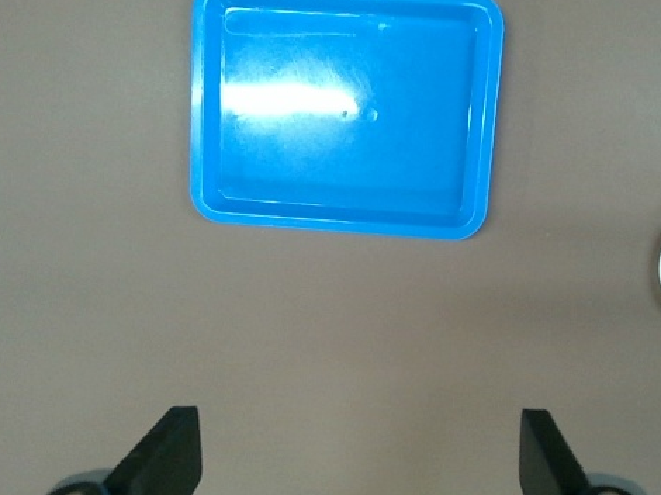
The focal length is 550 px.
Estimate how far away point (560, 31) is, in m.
0.597
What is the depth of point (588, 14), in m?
0.593
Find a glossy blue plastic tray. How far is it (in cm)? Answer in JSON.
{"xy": [343, 97], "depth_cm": 61.6}
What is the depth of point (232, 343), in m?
0.670
